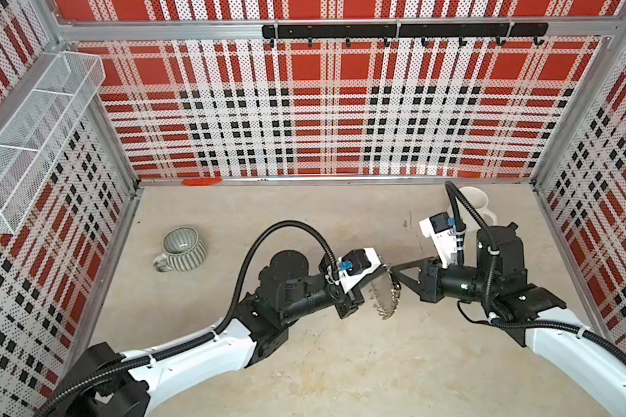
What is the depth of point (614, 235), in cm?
97.3
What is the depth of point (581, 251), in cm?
108.9
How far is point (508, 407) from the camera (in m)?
0.844
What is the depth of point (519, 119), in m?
1.134
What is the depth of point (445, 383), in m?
0.869
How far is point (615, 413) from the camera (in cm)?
47.7
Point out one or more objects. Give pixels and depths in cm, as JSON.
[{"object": "grey striped ceramic mug", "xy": [183, 247], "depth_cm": 109.0}]
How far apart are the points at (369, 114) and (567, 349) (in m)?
0.771
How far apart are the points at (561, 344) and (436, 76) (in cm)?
72.0
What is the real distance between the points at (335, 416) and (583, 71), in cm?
96.2
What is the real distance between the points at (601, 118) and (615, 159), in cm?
11.7
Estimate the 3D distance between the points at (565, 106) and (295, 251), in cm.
87.6
